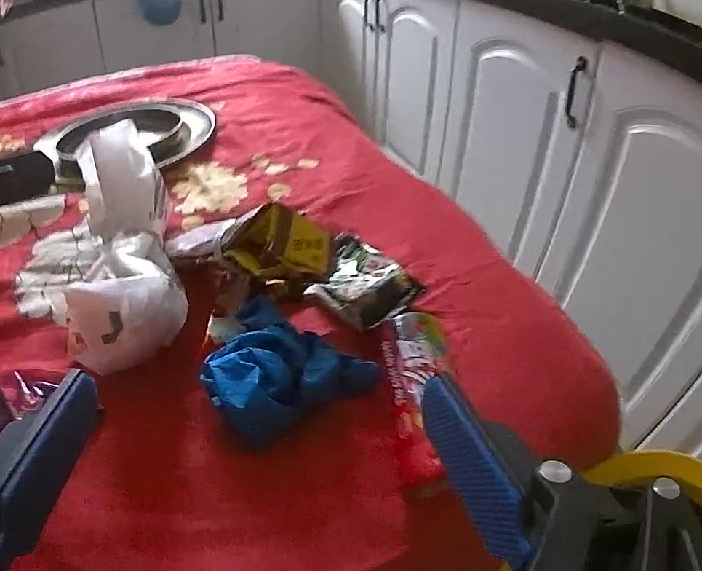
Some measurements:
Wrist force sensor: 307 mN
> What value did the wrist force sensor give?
307 mN
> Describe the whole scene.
A table covered with a red floral cloth has crumpled wrappers and bags scattered on it, with a round metal tray near the back. White cupboards with dark handles stand behind and to the right. Two blue-padded gripper fingers reach in from the bottom of the view.
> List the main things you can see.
Table with red cloth, wrappers, plastic bags, round metal tray, white cupboards
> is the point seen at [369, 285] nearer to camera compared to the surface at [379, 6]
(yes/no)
yes
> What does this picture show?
It shows a gripper in front of a red-covered table littered with crumpled packets and bags, with white cupboards around it.
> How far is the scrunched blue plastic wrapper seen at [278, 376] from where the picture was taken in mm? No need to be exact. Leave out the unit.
182
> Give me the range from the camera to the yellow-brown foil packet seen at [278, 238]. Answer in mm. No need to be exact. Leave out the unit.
195
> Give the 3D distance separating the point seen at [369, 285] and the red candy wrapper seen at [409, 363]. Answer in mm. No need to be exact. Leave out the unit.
58
